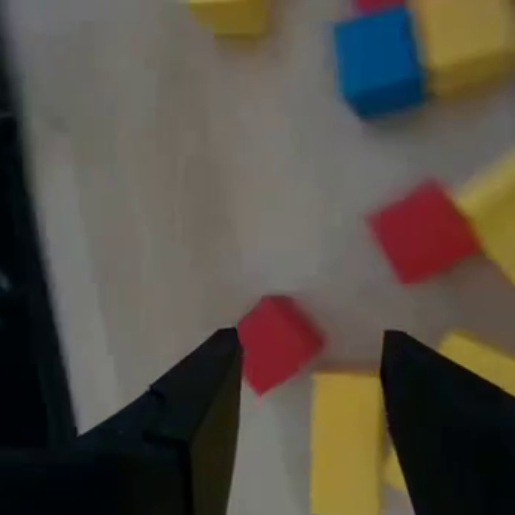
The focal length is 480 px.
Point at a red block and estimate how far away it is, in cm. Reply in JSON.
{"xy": [278, 341], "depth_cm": 18.9}
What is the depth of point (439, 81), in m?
0.180
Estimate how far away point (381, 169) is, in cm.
20.8
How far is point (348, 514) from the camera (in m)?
0.190
